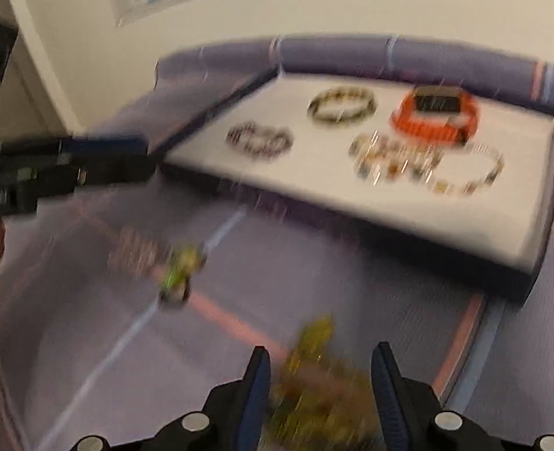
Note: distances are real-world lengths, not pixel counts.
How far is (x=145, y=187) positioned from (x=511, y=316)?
0.302m

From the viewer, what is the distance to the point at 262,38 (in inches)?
18.58

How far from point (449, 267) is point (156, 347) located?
0.159 meters

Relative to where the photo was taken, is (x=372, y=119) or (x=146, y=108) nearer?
(x=372, y=119)

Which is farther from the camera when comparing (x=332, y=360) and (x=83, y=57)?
(x=83, y=57)

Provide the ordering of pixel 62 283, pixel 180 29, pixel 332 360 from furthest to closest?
pixel 180 29, pixel 62 283, pixel 332 360

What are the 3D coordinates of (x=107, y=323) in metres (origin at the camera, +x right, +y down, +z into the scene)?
(-0.110, 0.059, 0.204)

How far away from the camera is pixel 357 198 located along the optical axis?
224 millimetres

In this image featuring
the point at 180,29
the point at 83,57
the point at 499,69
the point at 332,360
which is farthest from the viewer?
the point at 83,57

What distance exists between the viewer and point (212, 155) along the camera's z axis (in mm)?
313

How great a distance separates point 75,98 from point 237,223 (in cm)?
129.8

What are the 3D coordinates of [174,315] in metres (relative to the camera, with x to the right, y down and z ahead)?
(-0.060, 0.050, 0.195)

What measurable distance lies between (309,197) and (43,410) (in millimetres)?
210

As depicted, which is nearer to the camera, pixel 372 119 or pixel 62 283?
pixel 62 283

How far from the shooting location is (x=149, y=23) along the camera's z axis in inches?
24.12

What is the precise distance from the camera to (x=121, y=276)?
0.762 feet

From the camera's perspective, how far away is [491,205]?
0.626ft

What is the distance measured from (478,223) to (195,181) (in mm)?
200

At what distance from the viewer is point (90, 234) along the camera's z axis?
284 millimetres

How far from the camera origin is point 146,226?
0.267 m

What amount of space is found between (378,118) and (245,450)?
28.0 centimetres

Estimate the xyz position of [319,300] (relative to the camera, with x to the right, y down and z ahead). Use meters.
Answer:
(0.021, 0.038, 0.177)

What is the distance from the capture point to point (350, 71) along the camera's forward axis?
326 millimetres
